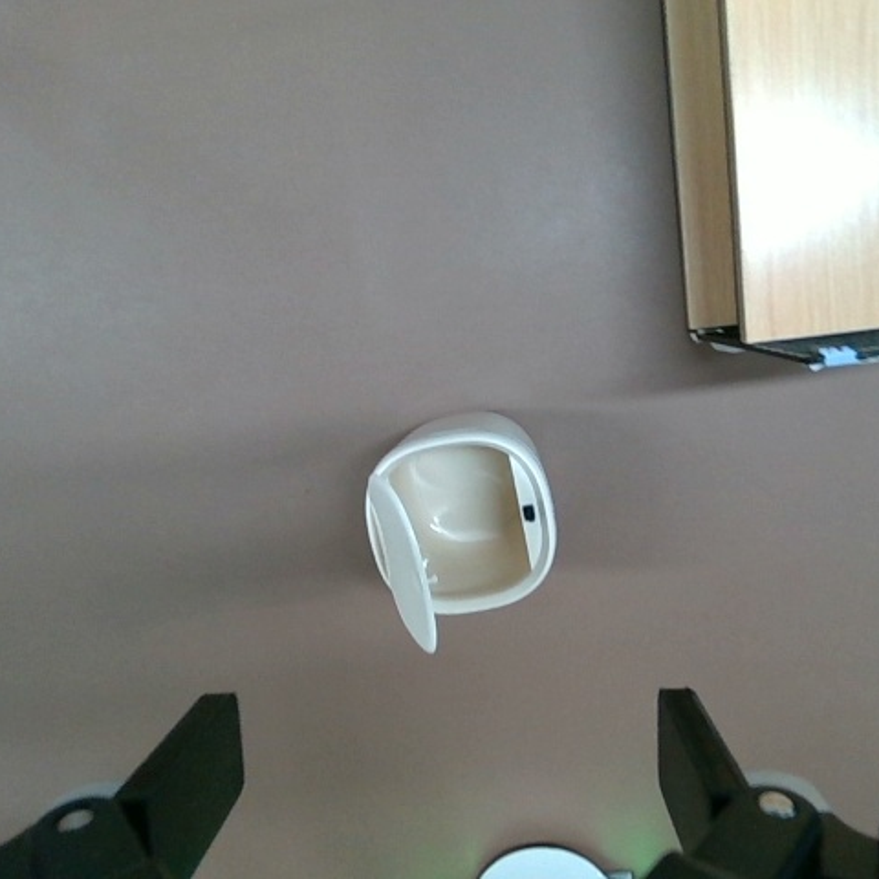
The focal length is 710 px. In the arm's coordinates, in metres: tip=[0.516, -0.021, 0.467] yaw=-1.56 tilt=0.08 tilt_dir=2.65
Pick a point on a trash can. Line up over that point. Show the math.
Trash can: pixel (466, 510)
Going straight down, the gripper lands at: (513, 392)
Error right in the picture ≈ -0.036 m
Error up in the picture ≈ -0.079 m
Picture right, in the arm's axes = (cos(yaw), sin(yaw)) = (cos(-1.56), sin(-1.56)) = (0.011, -1.000)
Picture up, in the arm's axes = (-sin(yaw), cos(yaw)) = (1.000, 0.011)
Move = error right · picture right + error up · picture up = -0.036 · (0.011, -1.000) + (-0.079) · (1.000, 0.011) = (-0.079, 0.035) m
New position = tip + move = (0.516, -0.021) + (-0.079, 0.035) = (0.437, 0.014) m
Length of the move = √((-0.079)² + 0.035²) = 0.086 m
Lined up already (within 0.02 m)? 0.086 ≥ 0.02, so no
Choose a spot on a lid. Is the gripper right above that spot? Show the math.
Lid: pixel (401, 577)
Going straight down, the gripper lands at: (513, 392)
Error right in the picture ≈ -0.077 m
Error up in the picture ≈ -0.112 m
Picture right, in the arm's axes = (cos(yaw), sin(yaw)) = (cos(-1.56), sin(-1.56)) = (0.011, -1.000)
Picture up, in the arm's axes = (-sin(yaw), cos(yaw)) = (1.000, 0.011)
Move = error right · picture right + error up · picture up = -0.077 · (0.011, -1.000) + (-0.112) · (1.000, 0.011) = (-0.113, 0.076) m
New position = tip + move = (0.516, -0.021) + (-0.113, 0.076) = (0.403, 0.055) m
Length of the move = √((-0.113)² + 0.076²) = 0.136 m
Lined up (within 0.02 m)? 0.136 ≥ 0.02, so no
